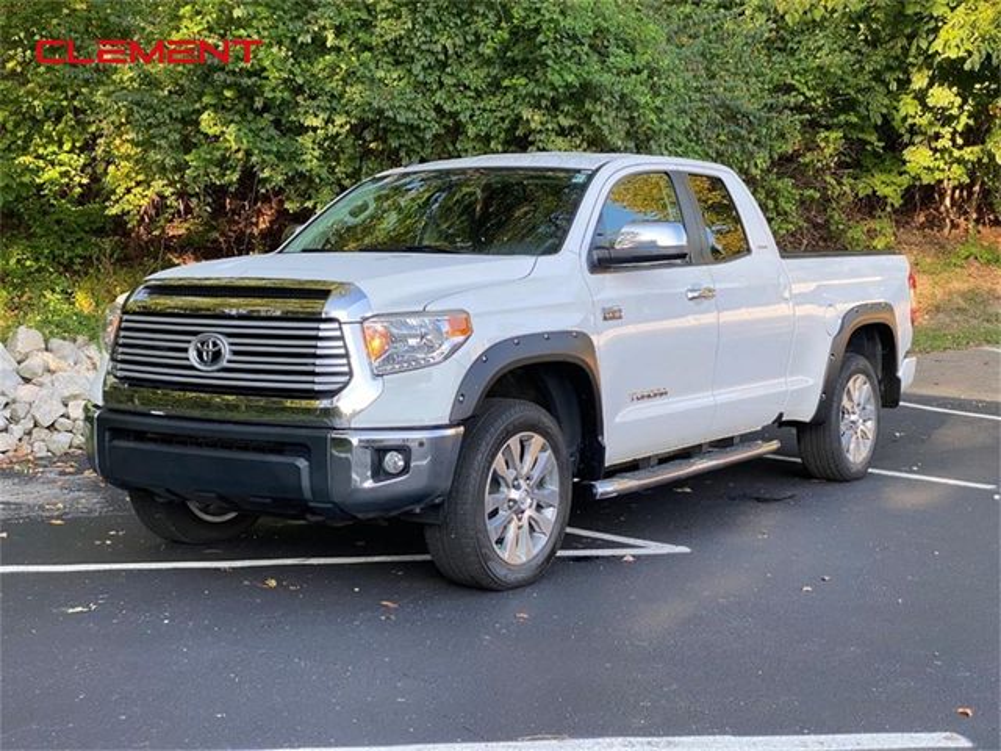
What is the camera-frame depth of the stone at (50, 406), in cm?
860.9
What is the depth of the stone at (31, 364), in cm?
896.1
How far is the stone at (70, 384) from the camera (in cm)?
883.2
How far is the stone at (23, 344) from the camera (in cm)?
948.4
